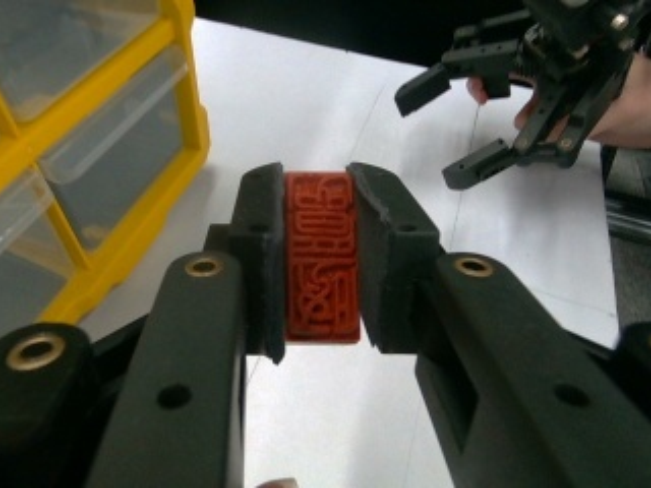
[request] Where in the image do you see a red carved block, and how far from the camera (in centimetres)?
[reply] (322, 261), 10 cm
[request] How far from the camera would you say pixel (424, 161) is?
[reply] around 38 cm
[request] Camera-to-pixel (194, 214) range?
[reply] around 31 cm
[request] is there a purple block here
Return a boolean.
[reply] false
